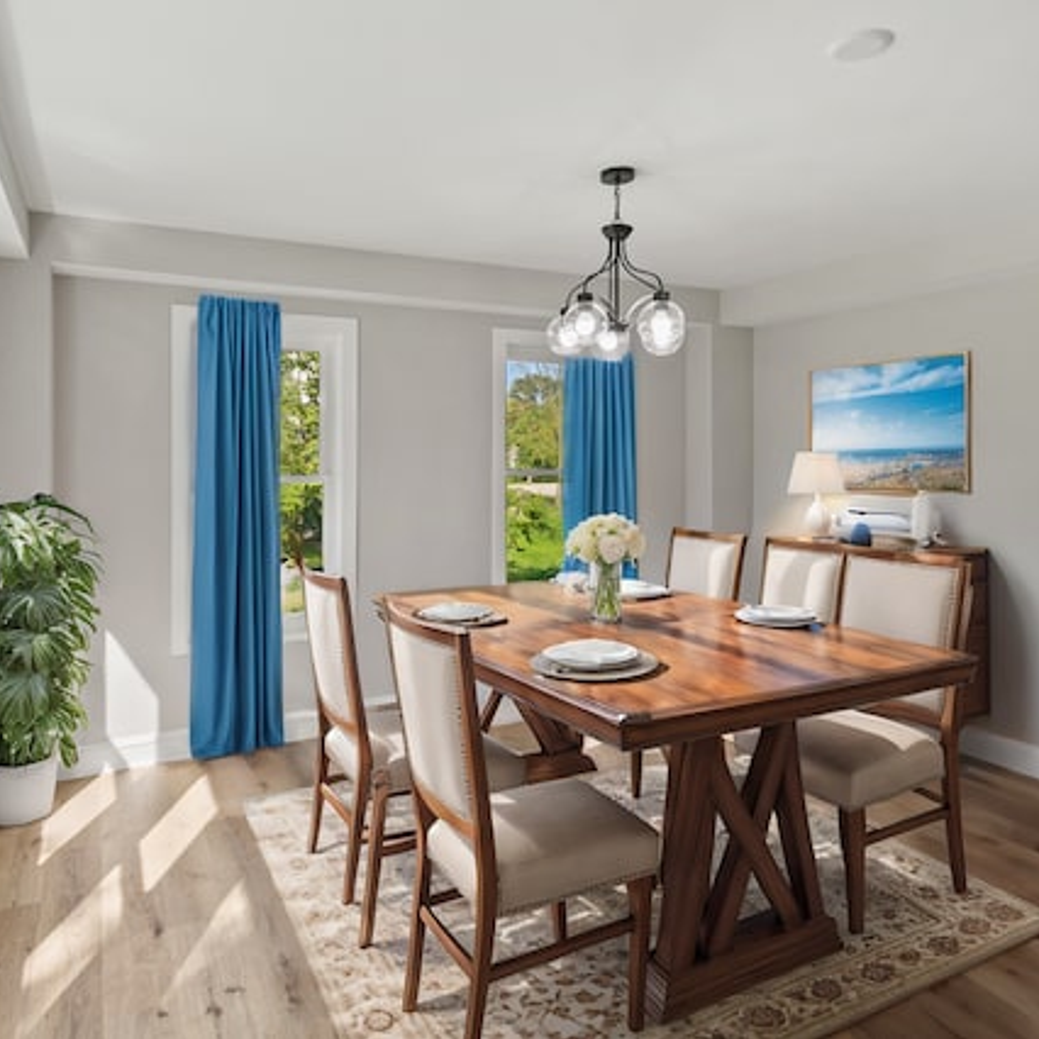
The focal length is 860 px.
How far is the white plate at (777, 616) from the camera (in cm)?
290.3
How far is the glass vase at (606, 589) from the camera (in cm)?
298.8
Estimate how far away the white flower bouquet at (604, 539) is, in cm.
295.3
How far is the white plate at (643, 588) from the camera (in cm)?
351.6
